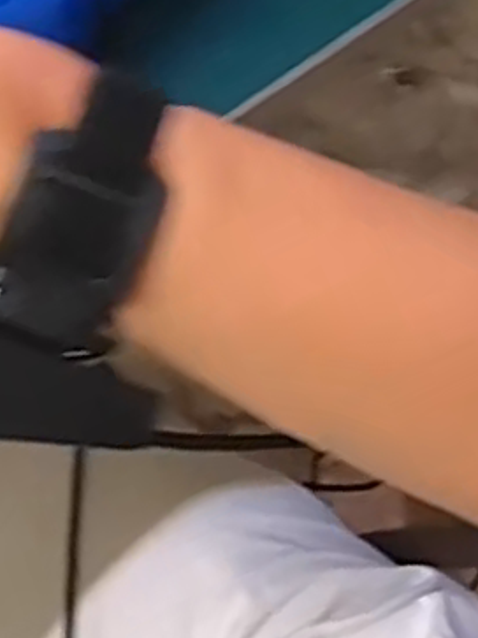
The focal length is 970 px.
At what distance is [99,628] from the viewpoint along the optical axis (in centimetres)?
48.3

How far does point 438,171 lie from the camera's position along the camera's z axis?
61.7 cm

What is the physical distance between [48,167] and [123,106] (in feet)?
0.08

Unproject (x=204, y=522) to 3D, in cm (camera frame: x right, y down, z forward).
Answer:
(-1.7, 9.7, 49.4)

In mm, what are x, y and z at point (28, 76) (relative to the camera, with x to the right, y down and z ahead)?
(-49, -56, 220)

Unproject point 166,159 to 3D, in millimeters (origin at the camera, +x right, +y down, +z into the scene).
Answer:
(-18, -39, 231)

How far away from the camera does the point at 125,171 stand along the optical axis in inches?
8.89

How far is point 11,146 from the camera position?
0.723 ft

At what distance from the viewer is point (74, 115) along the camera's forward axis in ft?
0.73

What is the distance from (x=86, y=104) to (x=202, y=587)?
31.2cm

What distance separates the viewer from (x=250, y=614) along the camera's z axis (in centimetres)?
47.4

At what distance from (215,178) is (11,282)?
0.06 m

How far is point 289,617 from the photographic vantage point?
1.567ft

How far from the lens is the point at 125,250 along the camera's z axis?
22.9cm

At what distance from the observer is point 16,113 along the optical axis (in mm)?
219
